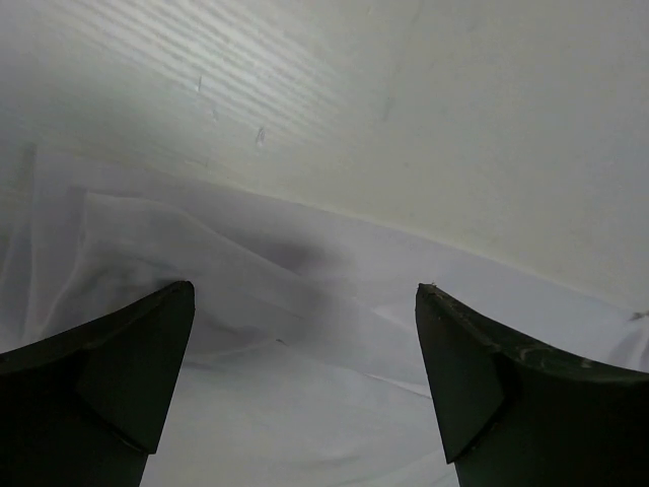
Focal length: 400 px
(1) Find the distance between pixel (x=126, y=357) and the camera. In mm, please. Leave out the unit.
Solution: 100
(2) Where along the depth axis is pixel (x=636, y=260), counting from the camera (mm)? Leave out the unit.
Solution: 334
(3) Pixel (x=122, y=268) and pixel (x=208, y=53): distance (mm)? Leave out the unit.
Solution: 95
